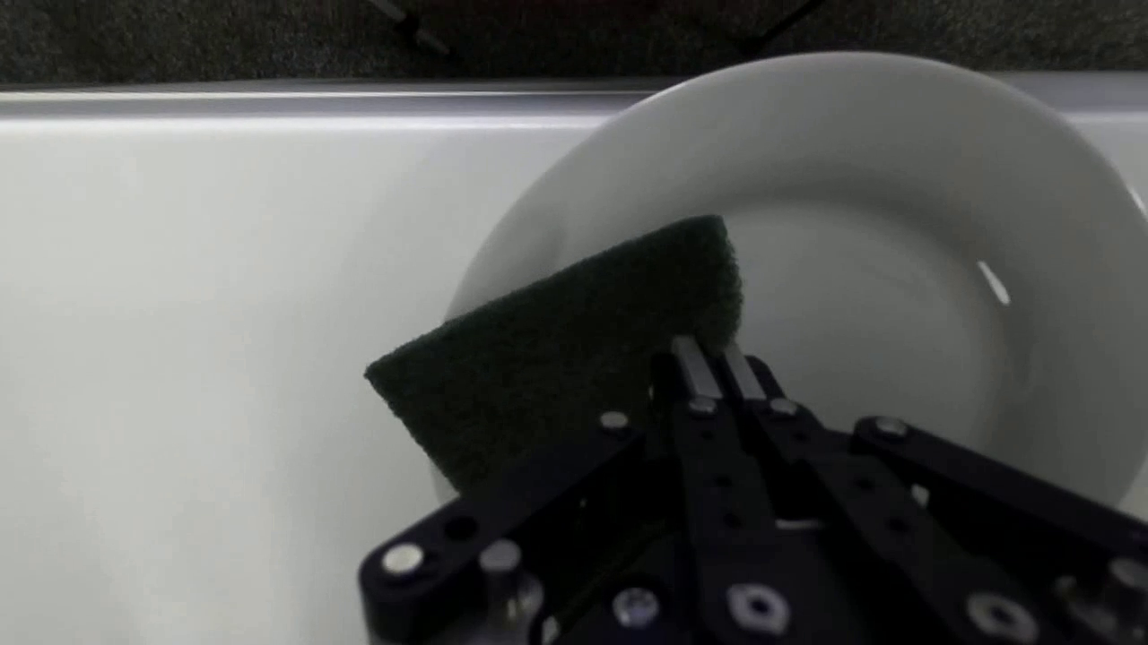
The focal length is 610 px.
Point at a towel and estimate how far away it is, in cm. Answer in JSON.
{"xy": [555, 350], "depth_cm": 16.9}
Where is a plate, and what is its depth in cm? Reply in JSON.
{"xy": [879, 305], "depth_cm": 20.3}
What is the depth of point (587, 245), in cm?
18.9
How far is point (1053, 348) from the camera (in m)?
0.192
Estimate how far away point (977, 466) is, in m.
0.110
